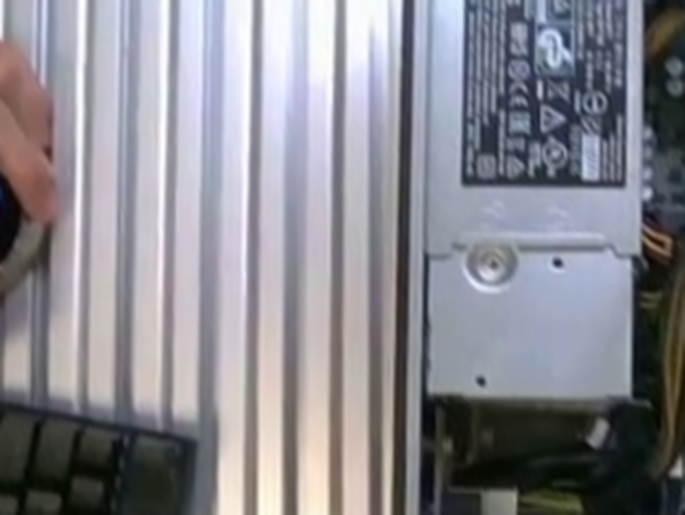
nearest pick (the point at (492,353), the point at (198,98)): the point at (492,353)
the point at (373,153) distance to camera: 19.8 inches
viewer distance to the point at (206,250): 20.0 inches
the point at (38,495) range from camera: 18.2 inches
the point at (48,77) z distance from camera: 21.1 inches
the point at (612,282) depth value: 12.1 inches
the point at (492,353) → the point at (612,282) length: 1.7 inches
